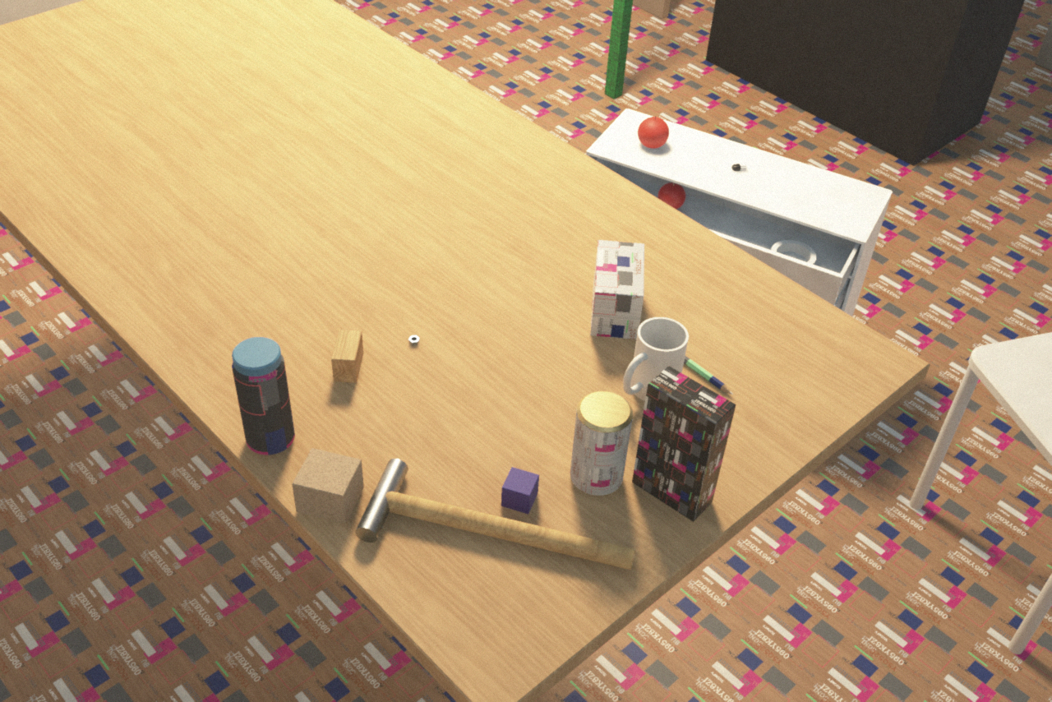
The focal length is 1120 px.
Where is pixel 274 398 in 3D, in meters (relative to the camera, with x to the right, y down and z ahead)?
(-0.298, 0.056, 1.334)

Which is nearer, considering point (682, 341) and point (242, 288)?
point (682, 341)

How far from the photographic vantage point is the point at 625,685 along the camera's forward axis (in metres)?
2.158

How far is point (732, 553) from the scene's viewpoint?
239.7 centimetres

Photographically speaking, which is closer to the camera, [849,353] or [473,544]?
[473,544]

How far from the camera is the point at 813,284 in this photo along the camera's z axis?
93.60 inches

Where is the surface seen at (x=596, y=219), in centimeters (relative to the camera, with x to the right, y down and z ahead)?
(11.2, -20.9, 178.8)

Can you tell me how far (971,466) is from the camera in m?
2.609

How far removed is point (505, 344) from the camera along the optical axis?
1566mm

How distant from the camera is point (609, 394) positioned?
4.363ft

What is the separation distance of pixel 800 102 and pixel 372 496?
2.827m

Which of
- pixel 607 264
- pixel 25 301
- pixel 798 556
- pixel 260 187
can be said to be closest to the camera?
pixel 607 264

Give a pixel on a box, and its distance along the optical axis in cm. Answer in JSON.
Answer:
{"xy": [682, 442], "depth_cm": 128.7}

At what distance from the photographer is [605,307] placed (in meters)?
1.549

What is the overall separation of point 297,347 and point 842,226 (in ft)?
4.519

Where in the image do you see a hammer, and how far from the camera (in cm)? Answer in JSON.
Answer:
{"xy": [478, 523], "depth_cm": 130.7}

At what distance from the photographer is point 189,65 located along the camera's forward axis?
2.088 metres

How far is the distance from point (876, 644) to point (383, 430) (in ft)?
4.241

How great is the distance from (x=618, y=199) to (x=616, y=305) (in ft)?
1.125
